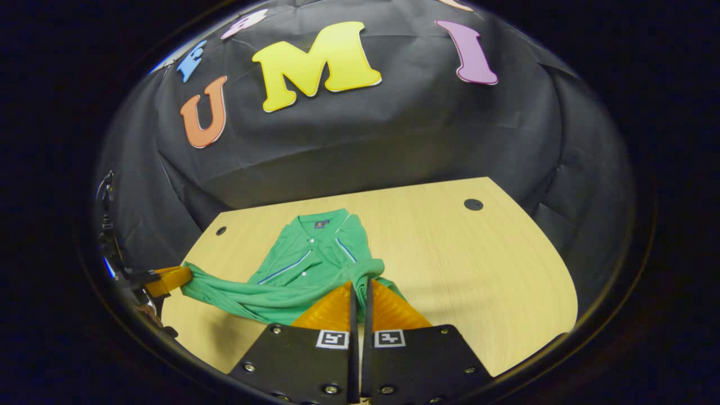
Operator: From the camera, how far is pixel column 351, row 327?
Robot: 7.7 centimetres
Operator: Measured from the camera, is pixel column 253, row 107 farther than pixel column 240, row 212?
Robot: no
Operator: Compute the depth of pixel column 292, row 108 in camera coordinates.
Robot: 40.3 centimetres
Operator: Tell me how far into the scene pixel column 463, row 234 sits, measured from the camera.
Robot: 35.5 centimetres
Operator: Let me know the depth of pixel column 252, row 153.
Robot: 48.4 centimetres
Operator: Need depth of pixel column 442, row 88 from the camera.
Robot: 35.0 centimetres
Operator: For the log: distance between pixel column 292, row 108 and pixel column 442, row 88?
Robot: 41.9 centimetres
